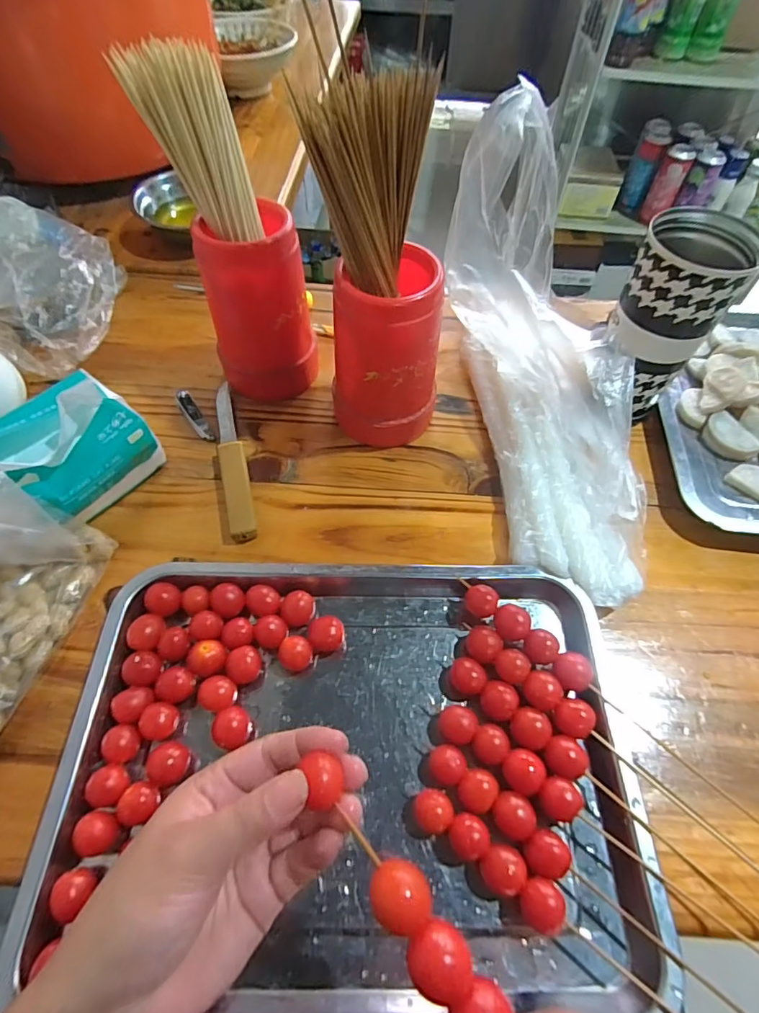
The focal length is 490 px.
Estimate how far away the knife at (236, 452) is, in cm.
44.0
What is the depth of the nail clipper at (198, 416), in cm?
46.8
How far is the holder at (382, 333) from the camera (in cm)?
41.4
